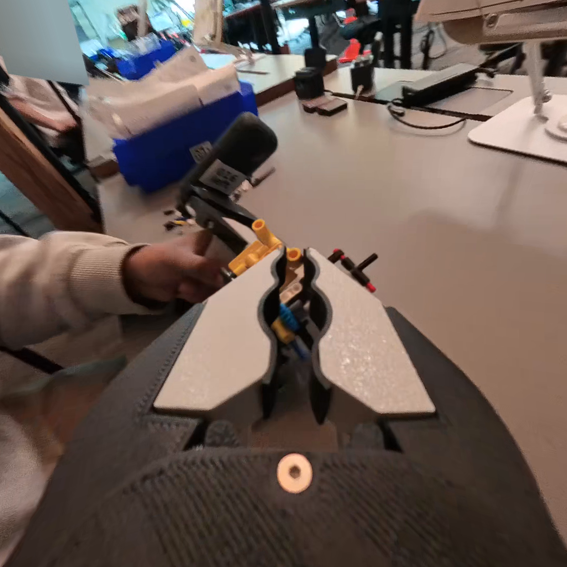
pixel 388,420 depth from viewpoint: 0.062 meters.
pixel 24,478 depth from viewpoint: 0.265 meters.
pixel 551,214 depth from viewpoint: 0.272 meters.
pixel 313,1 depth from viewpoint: 2.218 meters.
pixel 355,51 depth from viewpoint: 2.700 meters.
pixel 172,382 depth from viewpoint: 0.071 meters.
